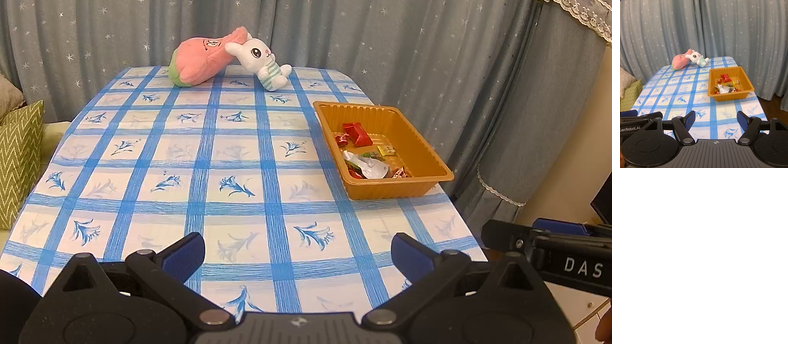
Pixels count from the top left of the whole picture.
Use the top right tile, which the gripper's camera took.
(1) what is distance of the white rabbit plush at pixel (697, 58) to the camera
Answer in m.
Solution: 0.764 m
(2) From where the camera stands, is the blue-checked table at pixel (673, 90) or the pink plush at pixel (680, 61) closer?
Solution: The blue-checked table
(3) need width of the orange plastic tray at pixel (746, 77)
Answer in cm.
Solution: 21.5 cm
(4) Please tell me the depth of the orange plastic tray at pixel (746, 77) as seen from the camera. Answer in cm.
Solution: 50.4 cm
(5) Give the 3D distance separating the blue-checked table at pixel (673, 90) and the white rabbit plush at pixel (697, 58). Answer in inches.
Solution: 13.4 in
